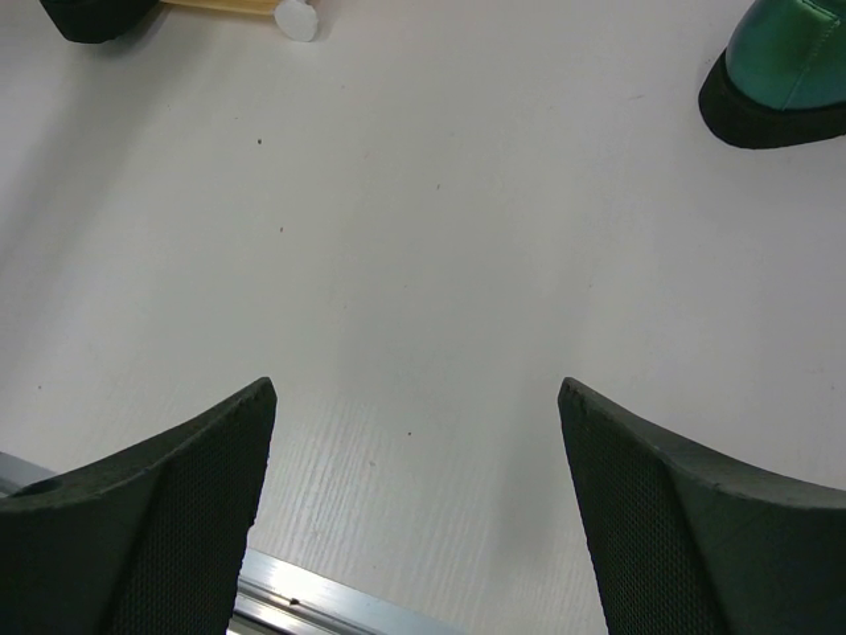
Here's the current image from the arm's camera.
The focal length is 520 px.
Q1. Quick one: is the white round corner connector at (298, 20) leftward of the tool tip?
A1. Yes.

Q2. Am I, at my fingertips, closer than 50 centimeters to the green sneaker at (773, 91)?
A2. Yes.

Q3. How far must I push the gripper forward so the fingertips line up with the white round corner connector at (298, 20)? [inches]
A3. About 15.4 inches, forward only.

